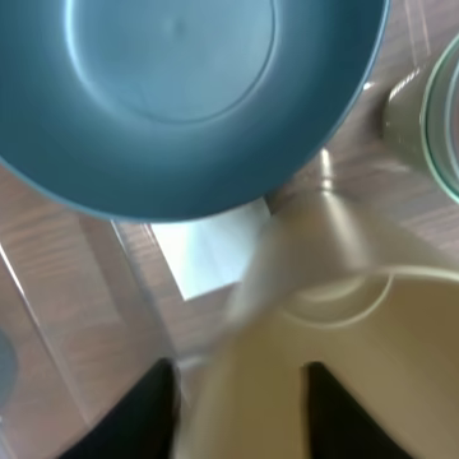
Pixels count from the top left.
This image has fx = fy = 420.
quick check: the blue bowl seen at (156,106) left or right of the tool tip
=> Left.
In the approach direction, what's the distance between the fingertips and the blue bowl seen at (156,106)?
=> Approximately 151 mm.
Teleop question: on the wrist feed, do I drive up or down to aim at the blue bowl seen at (156,106)?
=> Up.
